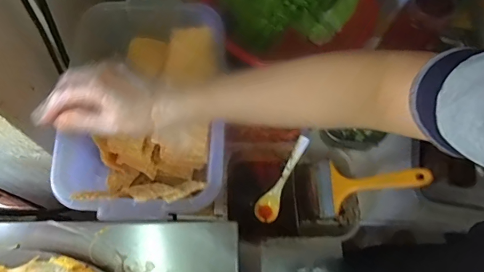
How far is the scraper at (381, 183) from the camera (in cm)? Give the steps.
Edge pixels: (329, 174), (432, 182)
Physical span ≈ 15.1 cm
Apparent span = √((432 − 329)² + (182 − 174)²) = 103 px
Focal length ≈ 390 px
Depth = focal length × physical span ÷ apparent span = 390 × 15.1 ÷ 103 = 57.2 cm
